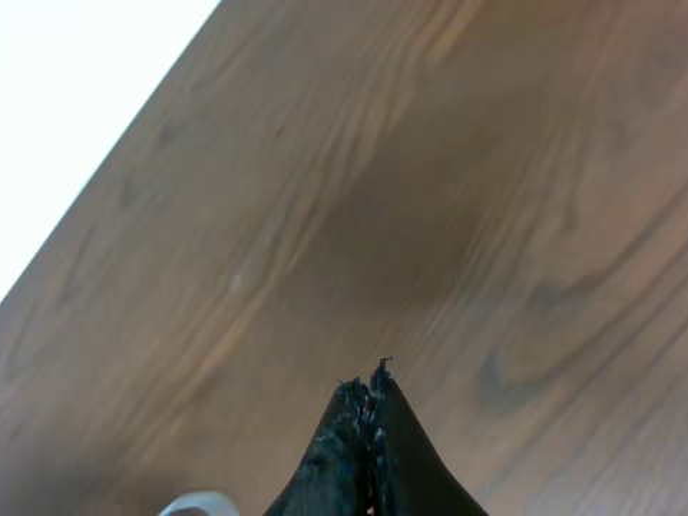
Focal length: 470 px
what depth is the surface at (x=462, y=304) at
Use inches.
13.3
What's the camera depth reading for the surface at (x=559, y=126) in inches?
13.7
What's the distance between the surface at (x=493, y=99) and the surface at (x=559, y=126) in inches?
2.4
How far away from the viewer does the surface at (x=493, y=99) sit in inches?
15.0
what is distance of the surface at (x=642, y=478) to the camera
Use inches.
10.2
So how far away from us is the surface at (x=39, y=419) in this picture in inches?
19.4
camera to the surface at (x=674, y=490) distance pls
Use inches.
9.9
